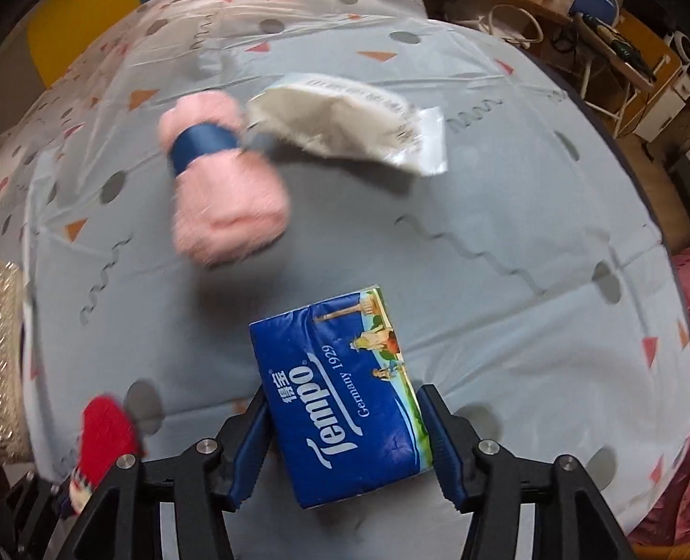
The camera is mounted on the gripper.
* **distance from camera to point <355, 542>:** 0.095 metres
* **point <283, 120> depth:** 0.127 metres
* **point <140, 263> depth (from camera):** 0.148 metres
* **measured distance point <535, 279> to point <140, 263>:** 0.231 metres
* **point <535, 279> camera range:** 0.135 metres
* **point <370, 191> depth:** 0.154 metres
